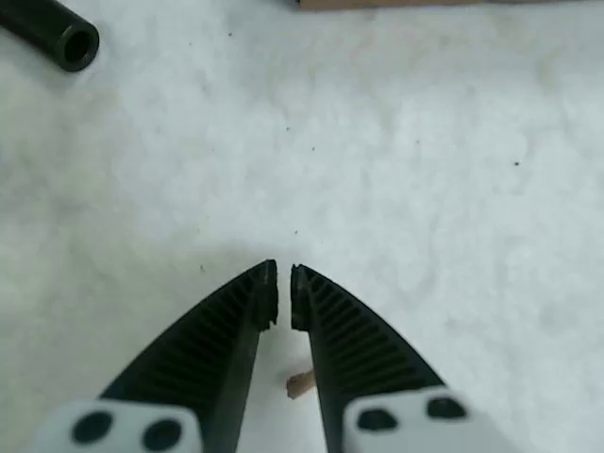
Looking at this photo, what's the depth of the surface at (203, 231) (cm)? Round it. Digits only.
14

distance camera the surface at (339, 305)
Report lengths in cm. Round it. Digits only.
11

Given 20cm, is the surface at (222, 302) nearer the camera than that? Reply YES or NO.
YES

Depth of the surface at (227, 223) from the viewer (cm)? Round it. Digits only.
14

